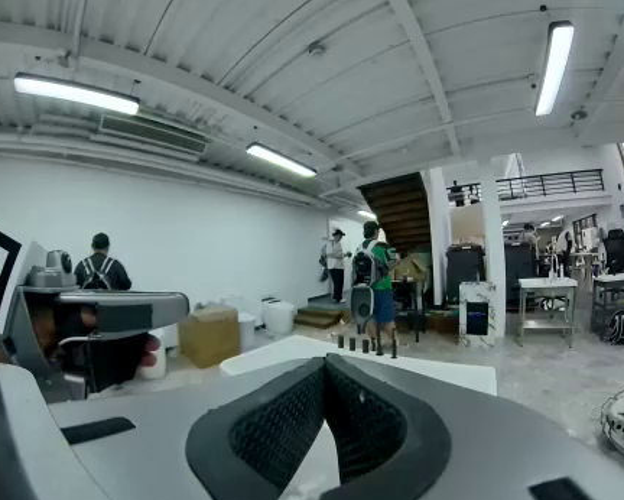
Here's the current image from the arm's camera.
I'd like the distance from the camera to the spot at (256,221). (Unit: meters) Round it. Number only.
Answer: 4.08
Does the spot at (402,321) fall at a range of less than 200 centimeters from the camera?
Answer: Nope.
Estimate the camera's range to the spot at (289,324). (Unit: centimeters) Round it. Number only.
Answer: 370
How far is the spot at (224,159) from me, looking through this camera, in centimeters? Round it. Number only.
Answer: 331
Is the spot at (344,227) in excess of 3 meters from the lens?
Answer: Yep.
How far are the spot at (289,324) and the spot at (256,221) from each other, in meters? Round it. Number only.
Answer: 2.00
